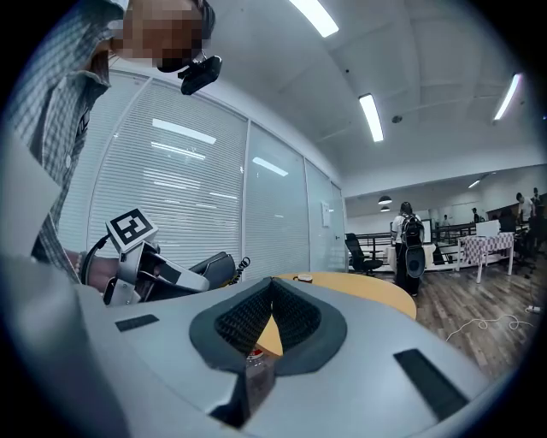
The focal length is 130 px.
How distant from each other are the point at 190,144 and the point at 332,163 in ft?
11.02

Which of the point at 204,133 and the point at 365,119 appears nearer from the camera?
the point at 204,133

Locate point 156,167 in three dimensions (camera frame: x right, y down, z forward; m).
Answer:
(-0.815, -0.344, 0.685)

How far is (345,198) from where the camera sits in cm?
361.0

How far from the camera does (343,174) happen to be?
3614mm

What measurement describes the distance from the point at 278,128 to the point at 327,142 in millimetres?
2253

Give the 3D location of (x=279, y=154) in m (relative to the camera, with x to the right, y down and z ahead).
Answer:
(0.072, -0.826, 1.617)

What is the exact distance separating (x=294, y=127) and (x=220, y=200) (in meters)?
1.95

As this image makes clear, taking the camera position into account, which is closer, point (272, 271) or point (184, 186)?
point (184, 186)

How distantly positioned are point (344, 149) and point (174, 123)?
4.21 meters

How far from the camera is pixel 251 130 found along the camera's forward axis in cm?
132.4

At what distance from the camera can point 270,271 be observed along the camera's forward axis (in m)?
1.28

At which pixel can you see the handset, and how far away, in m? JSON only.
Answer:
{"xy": [205, 269], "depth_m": 0.216}

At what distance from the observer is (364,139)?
2899 mm

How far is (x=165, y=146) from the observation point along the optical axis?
725 millimetres

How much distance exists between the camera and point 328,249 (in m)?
2.35

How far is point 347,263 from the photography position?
10.311 ft

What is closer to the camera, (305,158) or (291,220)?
(291,220)
